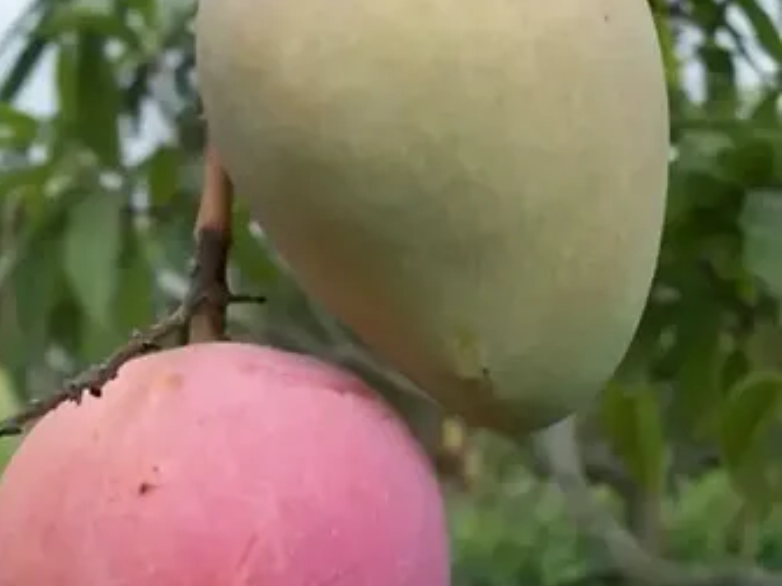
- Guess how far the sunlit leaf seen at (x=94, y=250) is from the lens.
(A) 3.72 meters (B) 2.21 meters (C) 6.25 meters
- (B)
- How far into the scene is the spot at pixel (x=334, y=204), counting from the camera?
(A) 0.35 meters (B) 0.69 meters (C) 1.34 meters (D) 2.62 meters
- (C)
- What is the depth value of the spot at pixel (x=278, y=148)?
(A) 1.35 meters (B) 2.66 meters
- (A)
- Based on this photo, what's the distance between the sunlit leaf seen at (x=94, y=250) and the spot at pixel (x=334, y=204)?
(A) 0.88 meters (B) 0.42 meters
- (A)
